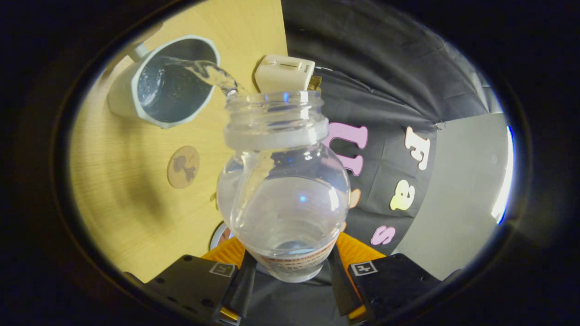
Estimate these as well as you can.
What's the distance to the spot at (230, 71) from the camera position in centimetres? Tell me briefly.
About 26.1 cm from the camera.
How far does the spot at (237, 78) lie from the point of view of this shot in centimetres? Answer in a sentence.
I'd say 30.3 cm.
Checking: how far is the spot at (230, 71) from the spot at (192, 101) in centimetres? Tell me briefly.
roughly 25.4 cm
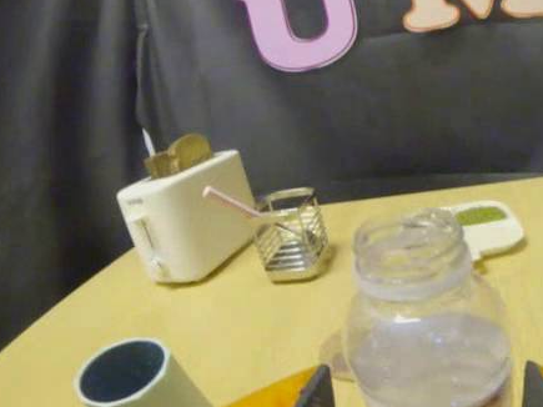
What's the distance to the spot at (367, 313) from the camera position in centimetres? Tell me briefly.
About 12.9 cm from the camera.
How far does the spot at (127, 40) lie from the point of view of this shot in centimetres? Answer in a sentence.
I'd say 116.9 cm.
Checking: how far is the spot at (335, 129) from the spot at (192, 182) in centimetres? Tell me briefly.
roughly 46.9 cm
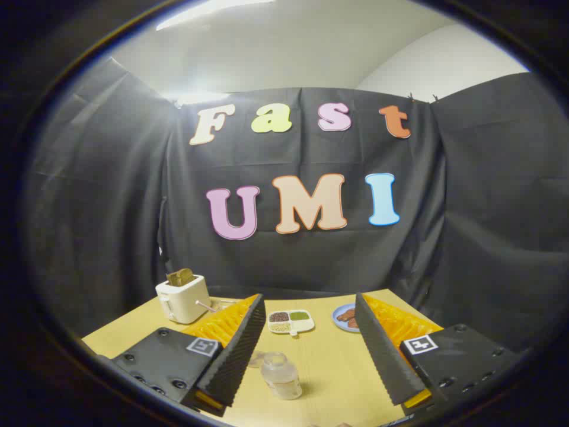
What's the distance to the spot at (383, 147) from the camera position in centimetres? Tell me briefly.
About 91.9 cm from the camera.
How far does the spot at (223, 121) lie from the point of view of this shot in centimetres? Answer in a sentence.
I'd say 111.5 cm.
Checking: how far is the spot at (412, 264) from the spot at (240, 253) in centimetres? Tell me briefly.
roughly 92.0 cm
